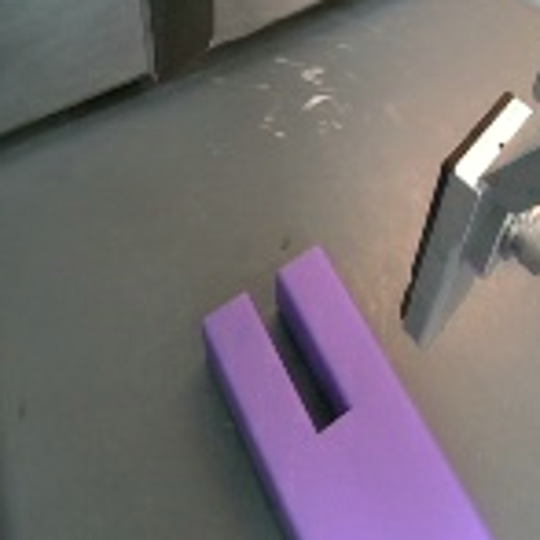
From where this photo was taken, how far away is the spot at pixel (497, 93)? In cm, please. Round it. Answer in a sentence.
The spot at pixel (497, 93) has a depth from the camera of 29 centimeters.
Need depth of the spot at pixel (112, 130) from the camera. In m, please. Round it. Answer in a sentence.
The spot at pixel (112, 130) sits 0.28 meters from the camera.
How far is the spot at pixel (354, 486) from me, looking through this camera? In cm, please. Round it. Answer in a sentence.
The spot at pixel (354, 486) is at a depth of 19 centimeters.
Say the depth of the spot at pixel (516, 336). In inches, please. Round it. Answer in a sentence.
From the viewpoint of this photo, the spot at pixel (516, 336) is 9 inches away.
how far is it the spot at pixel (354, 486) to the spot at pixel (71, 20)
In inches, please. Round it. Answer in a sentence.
The distance separating the spot at pixel (354, 486) and the spot at pixel (71, 20) is roughly 8 inches.
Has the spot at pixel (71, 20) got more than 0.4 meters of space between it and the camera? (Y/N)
N
